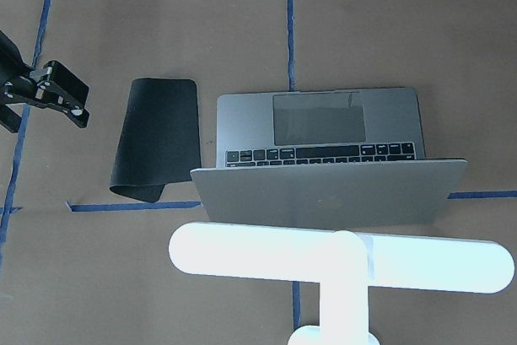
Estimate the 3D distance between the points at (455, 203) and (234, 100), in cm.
36.3
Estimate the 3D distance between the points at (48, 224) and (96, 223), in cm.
6.5
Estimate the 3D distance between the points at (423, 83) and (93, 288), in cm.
56.5
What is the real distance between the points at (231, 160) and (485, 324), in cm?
41.7
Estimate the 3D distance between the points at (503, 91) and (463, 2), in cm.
17.7
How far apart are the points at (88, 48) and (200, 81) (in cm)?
18.9
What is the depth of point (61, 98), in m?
0.635
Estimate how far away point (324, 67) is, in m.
0.925
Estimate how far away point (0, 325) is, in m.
0.751
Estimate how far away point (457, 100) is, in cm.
91.6
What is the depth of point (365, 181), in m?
0.667
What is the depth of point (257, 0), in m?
0.971
